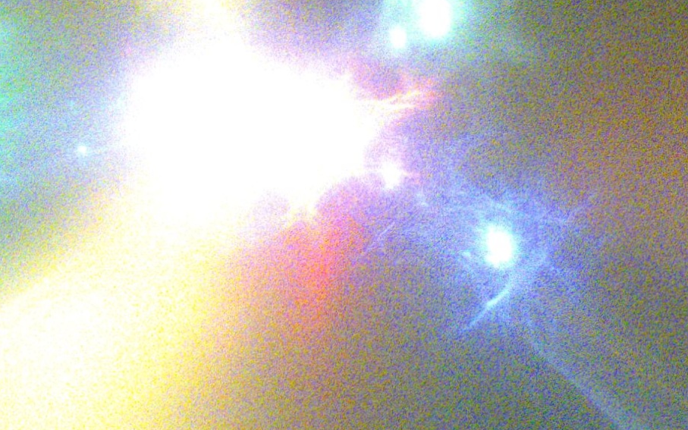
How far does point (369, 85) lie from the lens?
36.5 meters

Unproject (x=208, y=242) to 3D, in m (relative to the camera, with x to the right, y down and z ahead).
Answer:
(-1.90, 0.38, 36.41)

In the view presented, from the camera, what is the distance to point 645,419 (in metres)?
12.4

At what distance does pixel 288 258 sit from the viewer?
120 feet

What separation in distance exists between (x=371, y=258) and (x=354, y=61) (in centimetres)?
277

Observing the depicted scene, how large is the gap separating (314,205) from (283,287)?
1228 mm

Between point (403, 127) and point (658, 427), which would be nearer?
point (658, 427)

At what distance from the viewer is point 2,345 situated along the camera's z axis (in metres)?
15.8

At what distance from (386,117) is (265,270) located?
8.93 ft

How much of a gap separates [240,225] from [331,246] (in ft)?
4.33

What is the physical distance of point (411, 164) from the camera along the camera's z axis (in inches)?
1435

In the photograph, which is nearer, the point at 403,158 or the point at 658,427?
the point at 658,427

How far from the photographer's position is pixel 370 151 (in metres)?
36.4

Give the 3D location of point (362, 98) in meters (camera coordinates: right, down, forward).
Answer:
(0.27, -1.62, 36.42)

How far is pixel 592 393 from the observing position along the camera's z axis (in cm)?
1398

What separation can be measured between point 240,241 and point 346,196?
1608mm

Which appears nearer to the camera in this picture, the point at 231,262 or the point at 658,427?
the point at 658,427

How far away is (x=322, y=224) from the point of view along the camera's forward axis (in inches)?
1435

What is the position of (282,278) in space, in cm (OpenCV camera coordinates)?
(-87, 89, 3652)

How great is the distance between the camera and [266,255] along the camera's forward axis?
36.5 meters

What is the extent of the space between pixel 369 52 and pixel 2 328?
65.2 ft
